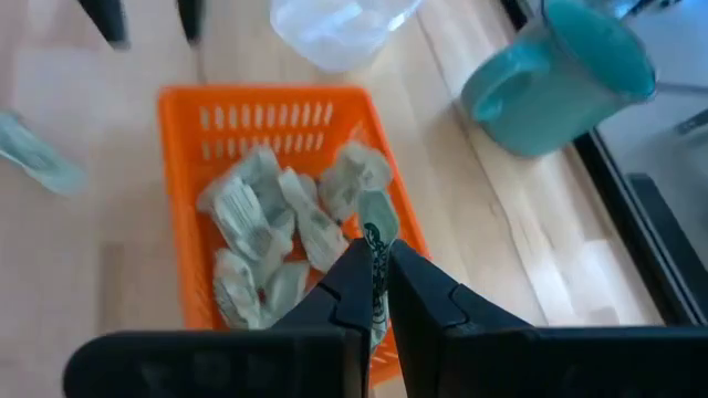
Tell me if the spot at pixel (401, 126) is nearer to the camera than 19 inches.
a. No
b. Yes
b
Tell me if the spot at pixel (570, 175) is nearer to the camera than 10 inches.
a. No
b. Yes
a
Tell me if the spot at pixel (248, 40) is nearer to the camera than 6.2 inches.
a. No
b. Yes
a
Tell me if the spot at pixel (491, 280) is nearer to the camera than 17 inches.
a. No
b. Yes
b
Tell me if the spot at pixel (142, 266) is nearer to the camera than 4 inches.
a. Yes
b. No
b
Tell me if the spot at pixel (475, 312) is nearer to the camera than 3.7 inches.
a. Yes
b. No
a
